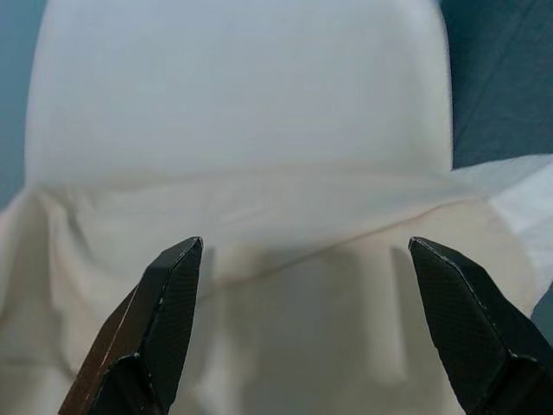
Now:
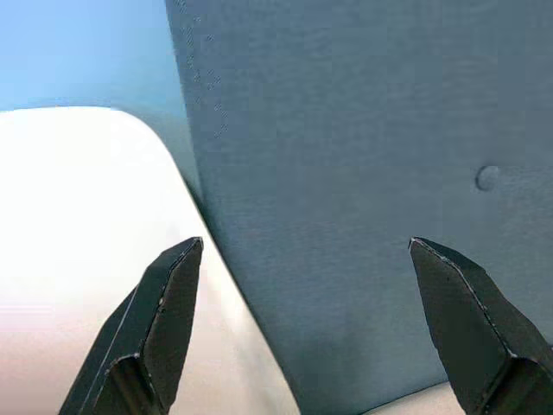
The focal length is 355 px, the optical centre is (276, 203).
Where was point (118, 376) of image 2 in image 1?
on the gripper
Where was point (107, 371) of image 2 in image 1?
on the gripper
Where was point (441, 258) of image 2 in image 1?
on the gripper
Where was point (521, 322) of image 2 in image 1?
on the gripper
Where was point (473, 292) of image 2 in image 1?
on the gripper
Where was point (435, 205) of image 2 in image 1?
out of view
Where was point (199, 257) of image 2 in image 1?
on the gripper
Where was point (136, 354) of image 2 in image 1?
on the gripper
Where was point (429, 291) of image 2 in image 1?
on the gripper
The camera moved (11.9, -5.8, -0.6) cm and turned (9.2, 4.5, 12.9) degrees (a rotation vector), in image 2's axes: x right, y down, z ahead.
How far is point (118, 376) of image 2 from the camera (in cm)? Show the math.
Same point in image 1: it moves with the camera, so can't triangulate
Estimated depth ≈ 6.6 cm
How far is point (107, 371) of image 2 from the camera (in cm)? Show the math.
Same point in image 1: it moves with the camera, so can't triangulate
Estimated depth ≈ 6.4 cm
